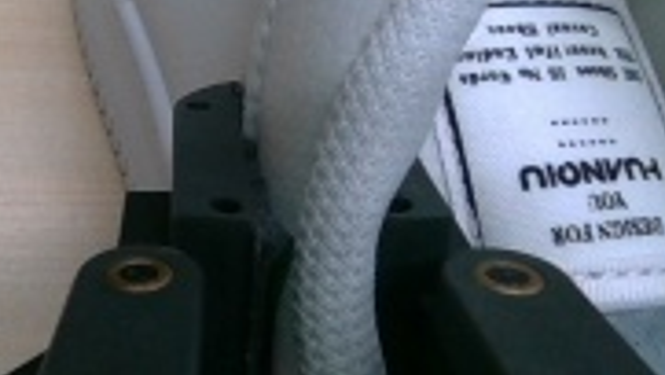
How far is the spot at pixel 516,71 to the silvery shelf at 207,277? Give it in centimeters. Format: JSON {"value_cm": null}
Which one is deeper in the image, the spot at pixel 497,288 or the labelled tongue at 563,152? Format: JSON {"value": "labelled tongue at 563,152"}
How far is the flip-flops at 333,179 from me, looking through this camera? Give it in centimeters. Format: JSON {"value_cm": null}
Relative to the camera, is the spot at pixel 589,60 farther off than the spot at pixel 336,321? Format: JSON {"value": true}
